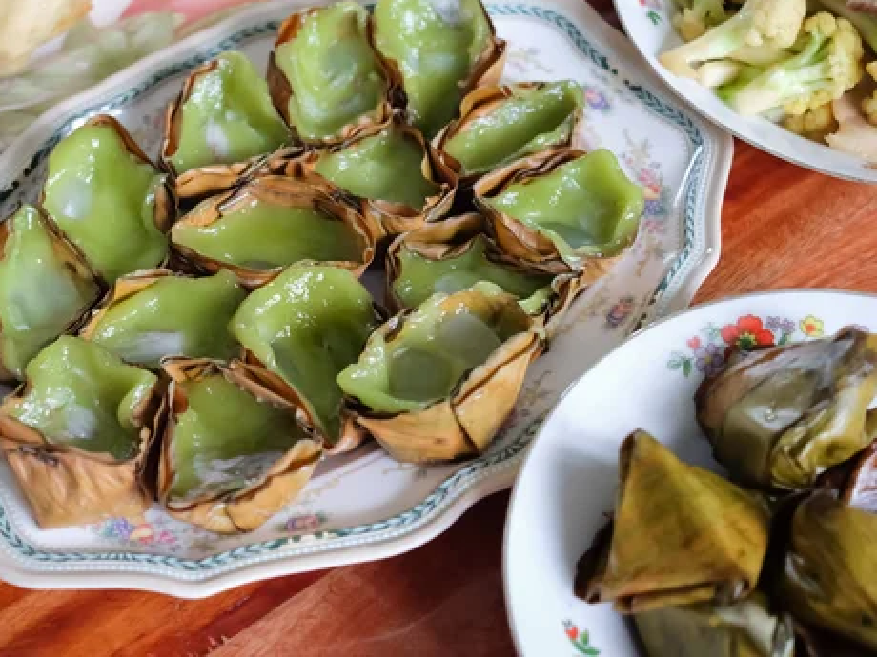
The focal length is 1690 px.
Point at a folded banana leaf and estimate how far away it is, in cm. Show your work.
Pixel: (275, 229)
Edge pixels: (172, 235), (370, 225)
Apparent size = sqrt((370 - 172)^2 + (235 - 225)^2) = 198 px
Physical size ≈ 8.0 cm
Depth = focal length * physical size / apparent size = 1690 * 8.0 / 198 = 68.3 cm
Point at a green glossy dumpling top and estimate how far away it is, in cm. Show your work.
Pixel: (429, 353)
Edge pixels: (349, 395), (513, 305)
Apparent size = sqrt((513 - 349)^2 + (395 - 305)^2) = 187 px
Physical size ≈ 7.1 cm
Depth = focal length * physical size / apparent size = 1690 * 7.1 / 187 = 64.2 cm
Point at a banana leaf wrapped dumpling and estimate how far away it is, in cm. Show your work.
Pixel: (673, 536)
Edge pixels: (580, 560), (769, 517)
Apparent size = sqrt((769 - 580)^2 + (560 - 517)^2) = 194 px
Physical size ≈ 6.6 cm
Depth = focal length * physical size / apparent size = 1690 * 6.6 / 194 = 57.5 cm
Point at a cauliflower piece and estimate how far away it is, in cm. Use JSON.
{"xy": [746, 27], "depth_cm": 71.7}
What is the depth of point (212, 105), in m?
0.71
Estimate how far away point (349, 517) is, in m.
0.62
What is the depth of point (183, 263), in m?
0.68
